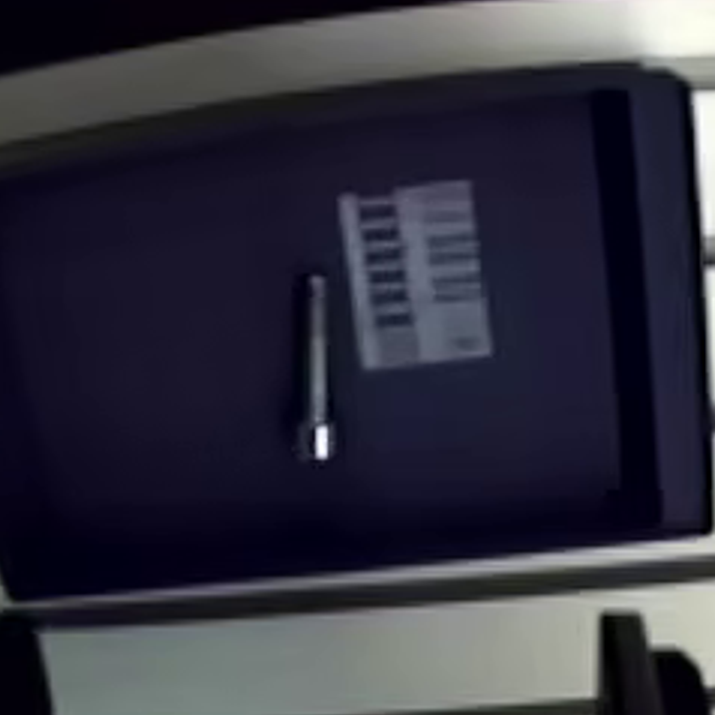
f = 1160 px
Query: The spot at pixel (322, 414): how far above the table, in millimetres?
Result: 17 millimeters.
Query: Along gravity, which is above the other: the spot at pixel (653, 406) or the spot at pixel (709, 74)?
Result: The spot at pixel (653, 406).
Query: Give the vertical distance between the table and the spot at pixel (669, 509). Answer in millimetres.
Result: 28 millimeters.
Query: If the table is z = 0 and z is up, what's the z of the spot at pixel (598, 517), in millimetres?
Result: 17 millimeters.
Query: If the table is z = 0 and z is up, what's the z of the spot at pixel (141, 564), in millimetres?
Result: 18 millimeters.
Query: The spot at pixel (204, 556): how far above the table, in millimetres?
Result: 16 millimeters.
